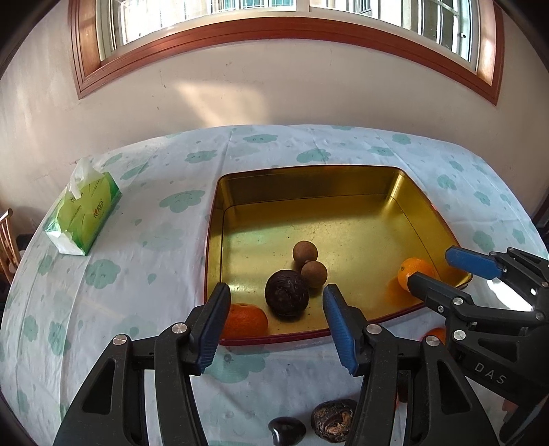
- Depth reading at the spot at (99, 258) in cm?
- 21 cm
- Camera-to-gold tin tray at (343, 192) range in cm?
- 26 cm
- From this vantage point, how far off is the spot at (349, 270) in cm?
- 20 cm
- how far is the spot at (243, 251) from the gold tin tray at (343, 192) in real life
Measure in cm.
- 15 cm
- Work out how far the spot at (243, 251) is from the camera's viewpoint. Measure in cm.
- 22 cm
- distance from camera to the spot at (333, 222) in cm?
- 24 cm
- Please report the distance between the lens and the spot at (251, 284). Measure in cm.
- 19 cm
